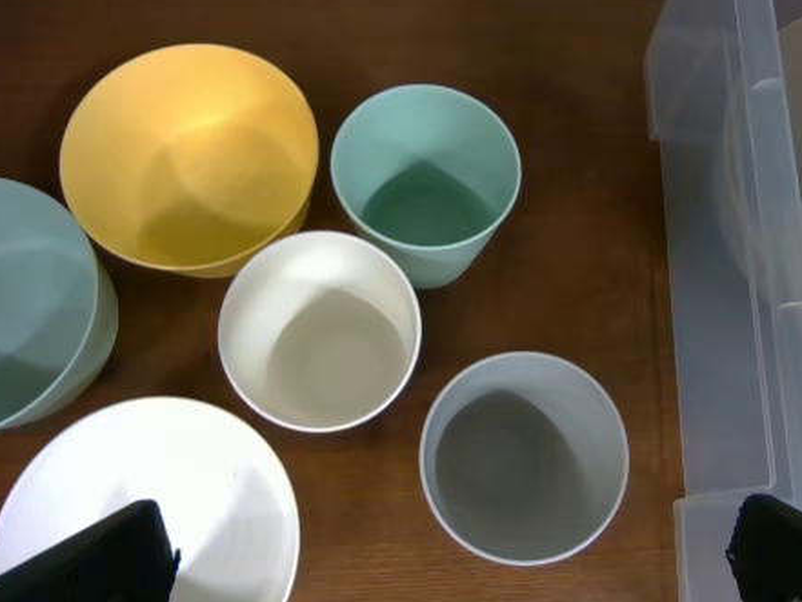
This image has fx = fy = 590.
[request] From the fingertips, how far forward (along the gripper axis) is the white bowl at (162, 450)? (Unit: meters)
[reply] 0.145
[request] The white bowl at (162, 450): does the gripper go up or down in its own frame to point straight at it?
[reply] down
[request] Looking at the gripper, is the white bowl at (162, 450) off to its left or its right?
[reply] left
